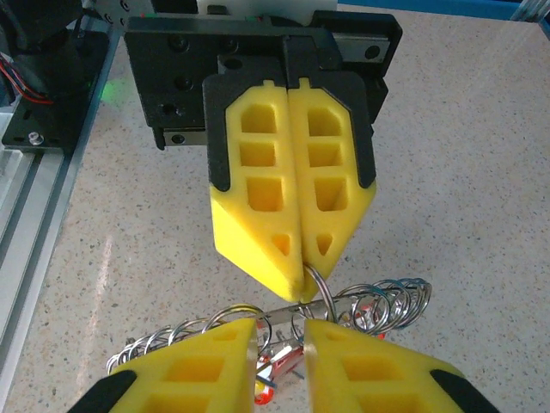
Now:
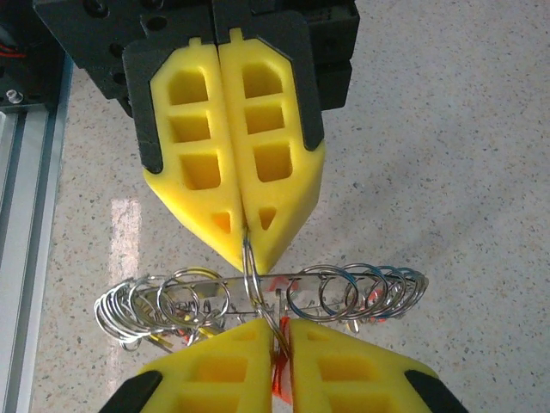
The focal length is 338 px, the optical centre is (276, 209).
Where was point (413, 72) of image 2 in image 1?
[407, 159]
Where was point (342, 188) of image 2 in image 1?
hidden
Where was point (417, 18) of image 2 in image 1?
[412, 111]
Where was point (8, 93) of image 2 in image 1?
[30, 135]
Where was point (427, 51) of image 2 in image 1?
[420, 141]
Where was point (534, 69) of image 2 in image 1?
[512, 169]
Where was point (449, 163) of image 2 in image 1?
[435, 247]
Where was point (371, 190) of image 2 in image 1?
[361, 265]
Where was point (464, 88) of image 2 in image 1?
[451, 178]
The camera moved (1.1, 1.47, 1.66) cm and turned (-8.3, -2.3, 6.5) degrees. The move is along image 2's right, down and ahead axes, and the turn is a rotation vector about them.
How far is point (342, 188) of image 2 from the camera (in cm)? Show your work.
Same point in image 1: hidden, so can't triangulate
Estimated depth: about 32.1 cm
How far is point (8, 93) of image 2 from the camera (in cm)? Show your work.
Same point in image 1: (30, 135)
Lens distortion: small
With the camera's turn undone = (30, 135) rotated by (8.3, 2.3, -6.5) degrees = (32, 113)
Shift in x = 32 - 8 = 24 px
Pixels from centre = 32 - 276 = -244 px
Depth = (focal length * move right - pixels from centre * move ahead) / shift = (338 * 1.1 - (-244) * 1.66) / 24 = (371.8 - (-405.04)) / 24 = 776.84 / 24 = 32.4 cm
